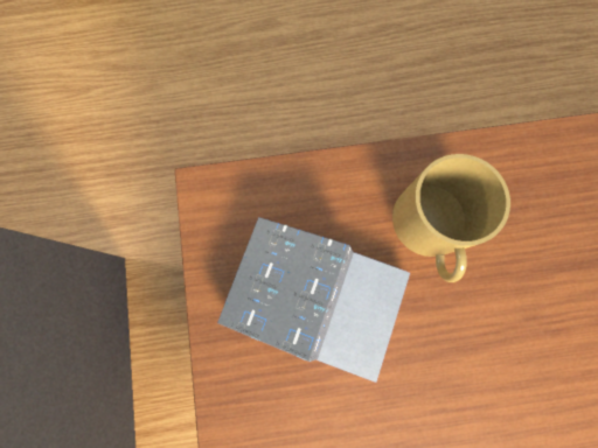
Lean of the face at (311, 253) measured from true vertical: 75°
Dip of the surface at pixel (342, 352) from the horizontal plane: 0°
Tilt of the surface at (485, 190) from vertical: 0°
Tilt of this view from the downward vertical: 11°
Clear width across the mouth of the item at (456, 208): 8.5 centimetres
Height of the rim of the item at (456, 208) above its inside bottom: 9.7 centimetres
